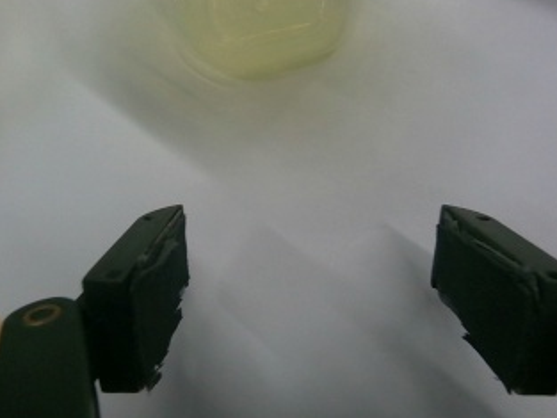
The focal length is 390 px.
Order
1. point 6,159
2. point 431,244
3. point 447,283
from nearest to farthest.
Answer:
point 447,283, point 431,244, point 6,159

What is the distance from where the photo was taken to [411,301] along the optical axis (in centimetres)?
11.5

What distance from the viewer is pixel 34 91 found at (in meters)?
0.153

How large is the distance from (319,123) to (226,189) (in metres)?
0.040

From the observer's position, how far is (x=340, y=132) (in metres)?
0.136

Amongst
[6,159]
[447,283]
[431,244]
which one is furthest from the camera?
[6,159]

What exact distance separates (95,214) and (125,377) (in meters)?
0.079

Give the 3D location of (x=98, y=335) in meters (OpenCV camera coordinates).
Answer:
(-0.031, 0.022, 0.066)

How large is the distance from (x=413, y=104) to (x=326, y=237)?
5.9cm

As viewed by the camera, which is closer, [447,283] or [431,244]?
[447,283]

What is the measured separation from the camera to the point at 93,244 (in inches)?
5.10

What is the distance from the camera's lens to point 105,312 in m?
0.065

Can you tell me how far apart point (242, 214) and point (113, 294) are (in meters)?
0.067

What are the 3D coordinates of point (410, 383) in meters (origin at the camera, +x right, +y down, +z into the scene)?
(0.037, 0.049, 0.108)

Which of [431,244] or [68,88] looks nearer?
[431,244]

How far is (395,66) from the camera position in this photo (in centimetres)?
14.4

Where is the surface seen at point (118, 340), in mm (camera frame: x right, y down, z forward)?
(-28, 23, 67)

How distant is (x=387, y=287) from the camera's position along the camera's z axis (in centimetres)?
11.7

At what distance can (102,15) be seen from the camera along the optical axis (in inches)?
6.46

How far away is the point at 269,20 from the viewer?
15.5cm

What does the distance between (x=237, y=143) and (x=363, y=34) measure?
0.066m

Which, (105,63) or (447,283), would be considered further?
(105,63)

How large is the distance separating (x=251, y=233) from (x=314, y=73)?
6.6cm
